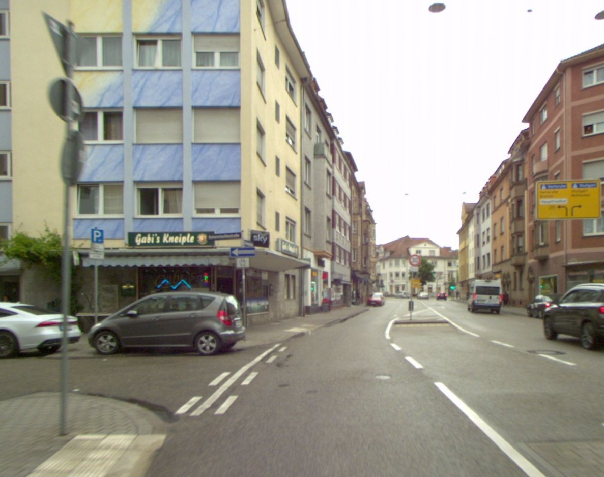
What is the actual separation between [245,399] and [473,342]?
11.8 m

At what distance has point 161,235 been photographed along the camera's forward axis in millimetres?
17753

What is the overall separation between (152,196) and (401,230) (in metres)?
11.5

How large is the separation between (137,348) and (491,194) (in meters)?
53.9

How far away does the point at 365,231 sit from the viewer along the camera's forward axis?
6471cm

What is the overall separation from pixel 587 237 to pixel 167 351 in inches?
1115

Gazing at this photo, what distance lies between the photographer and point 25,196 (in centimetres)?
1821

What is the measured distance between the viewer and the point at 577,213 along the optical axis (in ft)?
67.5

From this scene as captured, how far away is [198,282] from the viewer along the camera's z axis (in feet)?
72.2

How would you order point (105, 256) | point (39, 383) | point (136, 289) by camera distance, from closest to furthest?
point (39, 383), point (105, 256), point (136, 289)

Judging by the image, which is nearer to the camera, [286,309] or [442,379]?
[442,379]

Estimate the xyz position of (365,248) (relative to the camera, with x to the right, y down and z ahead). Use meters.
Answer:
(9.11, 1.52, 64.35)

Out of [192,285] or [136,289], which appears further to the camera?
[192,285]

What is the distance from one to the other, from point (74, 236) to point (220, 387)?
1246 centimetres

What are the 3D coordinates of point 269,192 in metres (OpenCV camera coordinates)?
(-1.35, -1.99, 21.59)

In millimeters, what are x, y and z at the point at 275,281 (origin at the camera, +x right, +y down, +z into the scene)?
(-1241, 2179, 23032)

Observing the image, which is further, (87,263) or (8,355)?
(87,263)

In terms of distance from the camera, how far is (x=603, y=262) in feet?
91.8

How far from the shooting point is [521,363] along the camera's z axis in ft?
36.3

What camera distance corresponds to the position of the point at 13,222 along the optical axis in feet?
59.5

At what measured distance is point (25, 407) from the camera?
7133 millimetres

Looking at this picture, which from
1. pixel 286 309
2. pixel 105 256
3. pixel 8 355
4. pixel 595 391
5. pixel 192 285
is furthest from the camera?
pixel 286 309

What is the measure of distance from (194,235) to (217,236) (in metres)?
1.44
